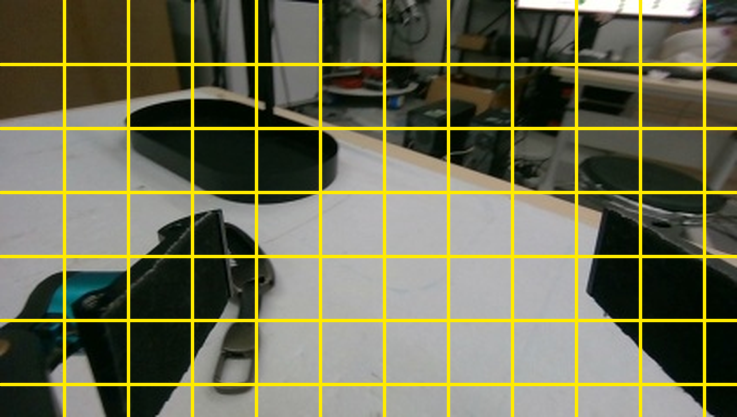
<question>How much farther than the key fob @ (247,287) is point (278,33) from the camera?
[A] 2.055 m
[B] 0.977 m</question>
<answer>[A]</answer>
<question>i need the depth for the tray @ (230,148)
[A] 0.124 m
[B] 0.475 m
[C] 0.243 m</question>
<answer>[B]</answer>
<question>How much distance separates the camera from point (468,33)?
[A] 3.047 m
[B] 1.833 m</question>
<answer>[A]</answer>
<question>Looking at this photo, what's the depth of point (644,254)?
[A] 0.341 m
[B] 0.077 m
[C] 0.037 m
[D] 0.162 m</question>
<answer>[B]</answer>
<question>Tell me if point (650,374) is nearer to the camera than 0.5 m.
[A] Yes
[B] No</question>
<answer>[A]</answer>
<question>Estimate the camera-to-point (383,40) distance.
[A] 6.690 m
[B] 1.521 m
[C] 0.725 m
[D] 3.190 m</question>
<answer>[D]</answer>
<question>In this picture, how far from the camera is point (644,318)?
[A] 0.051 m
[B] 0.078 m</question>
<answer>[B]</answer>
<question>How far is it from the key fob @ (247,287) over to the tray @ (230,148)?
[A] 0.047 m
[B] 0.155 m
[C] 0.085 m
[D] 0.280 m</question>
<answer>[D]</answer>
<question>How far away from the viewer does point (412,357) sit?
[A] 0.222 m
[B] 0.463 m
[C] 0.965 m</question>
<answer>[A]</answer>
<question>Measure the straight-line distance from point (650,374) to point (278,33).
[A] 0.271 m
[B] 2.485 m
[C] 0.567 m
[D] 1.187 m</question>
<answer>[B]</answer>
